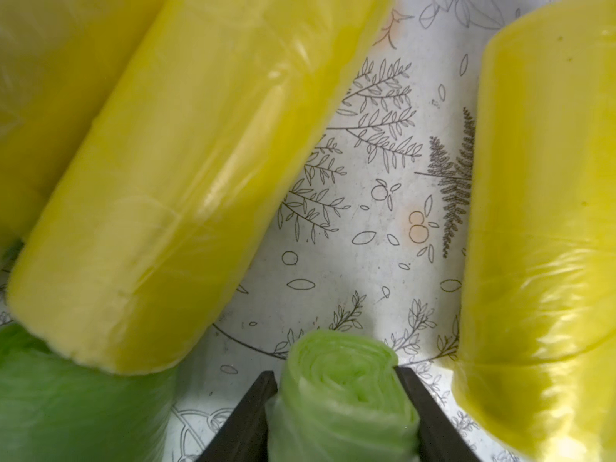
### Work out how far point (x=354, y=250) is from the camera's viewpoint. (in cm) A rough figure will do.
Roughly 11 centimetres

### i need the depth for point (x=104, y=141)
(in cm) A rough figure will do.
Roughly 7 centimetres

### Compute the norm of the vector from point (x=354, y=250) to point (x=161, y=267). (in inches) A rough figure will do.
Roughly 3 inches

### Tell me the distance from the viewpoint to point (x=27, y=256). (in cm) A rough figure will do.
Roughly 7 centimetres

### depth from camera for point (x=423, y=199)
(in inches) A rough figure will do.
Roughly 4 inches

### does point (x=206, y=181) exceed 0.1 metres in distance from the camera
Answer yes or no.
No

